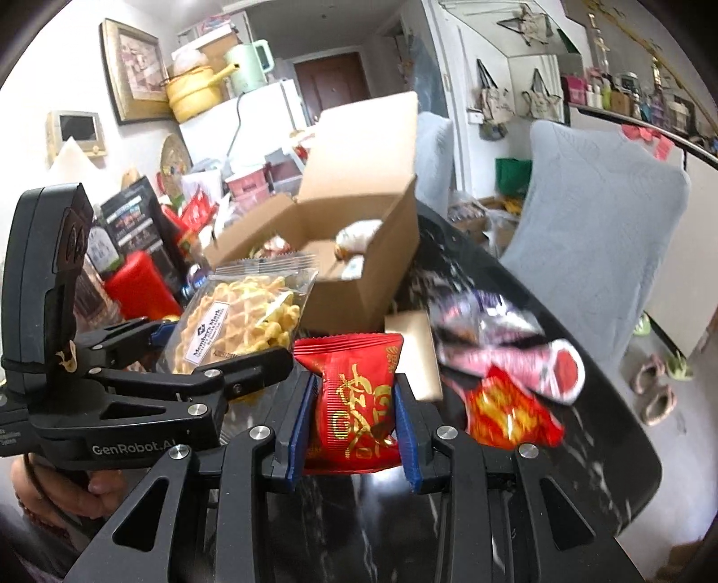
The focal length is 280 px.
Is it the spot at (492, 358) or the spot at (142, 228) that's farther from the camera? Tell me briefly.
The spot at (142, 228), by depth.

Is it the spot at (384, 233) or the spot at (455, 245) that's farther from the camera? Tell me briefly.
The spot at (455, 245), by depth.

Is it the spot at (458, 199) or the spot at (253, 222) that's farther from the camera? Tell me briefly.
The spot at (458, 199), by depth.

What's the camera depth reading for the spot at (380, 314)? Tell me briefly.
Looks like 32.3 cm.

